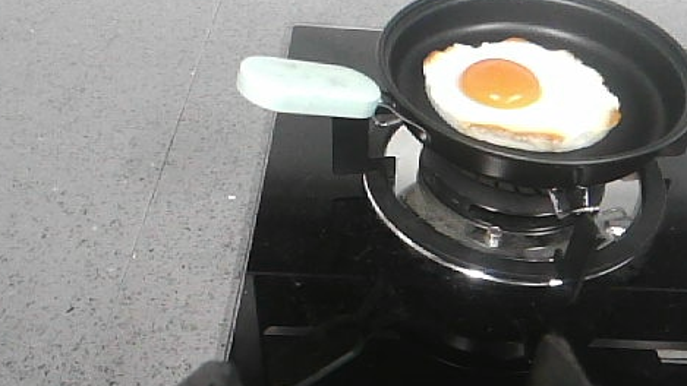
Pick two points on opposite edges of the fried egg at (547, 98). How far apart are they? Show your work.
Real size ≈ 10.2 cm
Opposite edges: (425, 78), (619, 110)
Size in the image = √((619 − 425)² + (110 − 78)²) = 197 px
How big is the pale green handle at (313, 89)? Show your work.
Real size ≈ 6.2 cm
Opposite edges: (237, 79), (380, 98)
Size in the image = √((380 − 237)² + (98 − 79)²) = 144 px
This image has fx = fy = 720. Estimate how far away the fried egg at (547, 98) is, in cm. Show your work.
Depth = focal length × real size / size in the image = 720 × 10.2 / 197 = 37.3 cm
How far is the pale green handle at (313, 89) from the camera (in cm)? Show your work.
Depth = focal length × real size / size in the image = 720 × 6.2 / 144 = 31.0 cm
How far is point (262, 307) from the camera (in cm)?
35.9
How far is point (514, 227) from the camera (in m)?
0.39
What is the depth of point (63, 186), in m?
0.41
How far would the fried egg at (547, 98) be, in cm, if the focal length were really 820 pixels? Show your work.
Depth = focal length × real size / size in the image = 820 × 10.2 / 197 = 42.5 cm
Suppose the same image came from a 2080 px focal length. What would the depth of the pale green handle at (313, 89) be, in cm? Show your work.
Depth = focal length × real size / size in the image = 2080 × 6.2 / 144 = 89.6 cm
